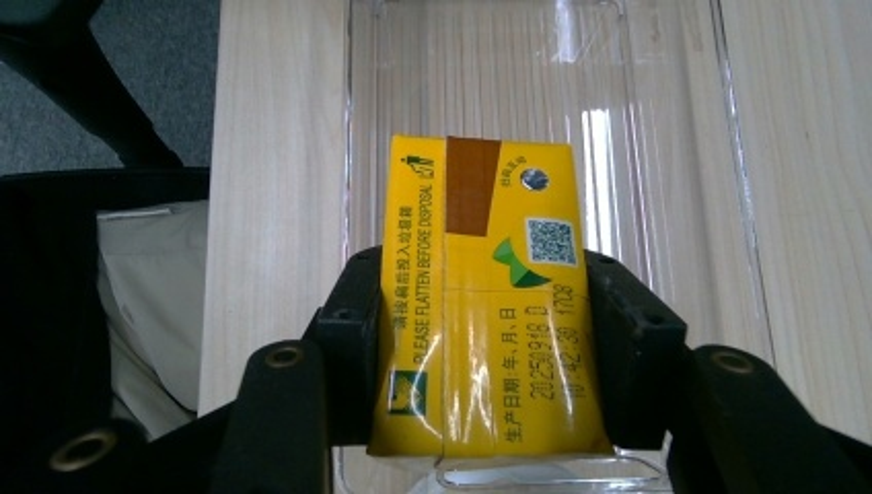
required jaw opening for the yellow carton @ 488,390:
3.5 cm
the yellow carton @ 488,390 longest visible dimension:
5.5 cm
